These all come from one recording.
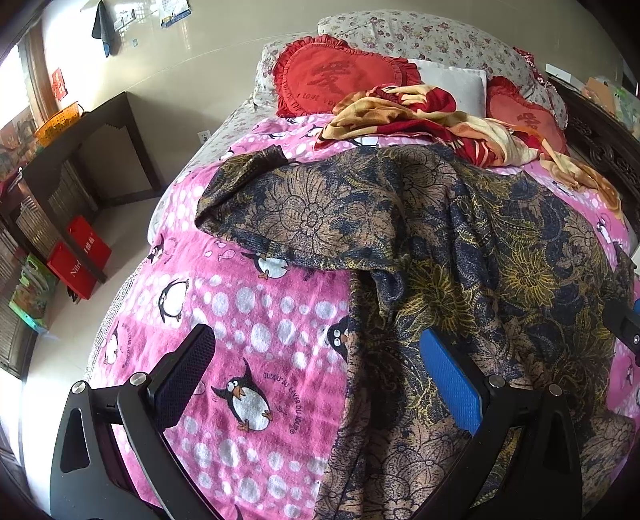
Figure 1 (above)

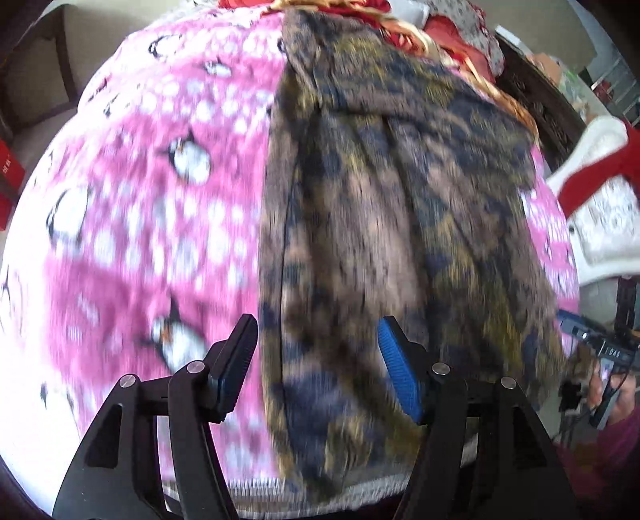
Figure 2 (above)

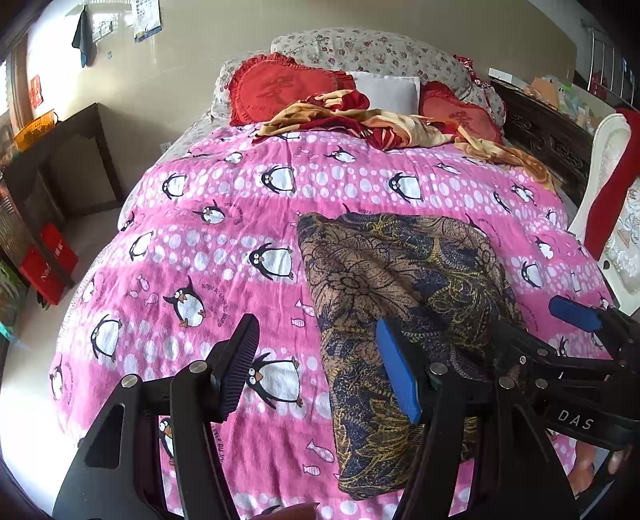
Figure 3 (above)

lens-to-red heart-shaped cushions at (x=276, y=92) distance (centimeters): 66
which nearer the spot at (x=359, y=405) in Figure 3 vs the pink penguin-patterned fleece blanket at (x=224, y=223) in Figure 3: spot at (x=359, y=405) in Figure 3
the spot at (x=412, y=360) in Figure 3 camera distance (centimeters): 8
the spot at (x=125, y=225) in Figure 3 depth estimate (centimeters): 34
